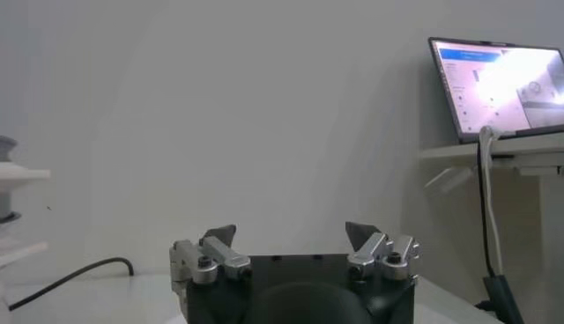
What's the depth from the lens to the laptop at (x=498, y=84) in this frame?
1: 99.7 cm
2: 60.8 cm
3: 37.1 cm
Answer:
2
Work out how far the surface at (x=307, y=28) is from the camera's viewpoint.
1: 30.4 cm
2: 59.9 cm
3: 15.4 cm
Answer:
2
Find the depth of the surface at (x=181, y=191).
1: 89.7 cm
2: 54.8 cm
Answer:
2
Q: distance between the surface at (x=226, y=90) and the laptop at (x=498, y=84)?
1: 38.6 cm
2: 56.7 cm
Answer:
2
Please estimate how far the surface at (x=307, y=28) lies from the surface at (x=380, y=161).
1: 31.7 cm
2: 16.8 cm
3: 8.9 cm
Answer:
1
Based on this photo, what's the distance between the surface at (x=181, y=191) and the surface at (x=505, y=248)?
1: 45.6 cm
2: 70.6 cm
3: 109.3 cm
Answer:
2
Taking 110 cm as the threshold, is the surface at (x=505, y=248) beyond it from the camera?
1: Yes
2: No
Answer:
2
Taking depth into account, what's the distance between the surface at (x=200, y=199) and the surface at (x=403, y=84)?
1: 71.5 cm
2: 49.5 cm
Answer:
2
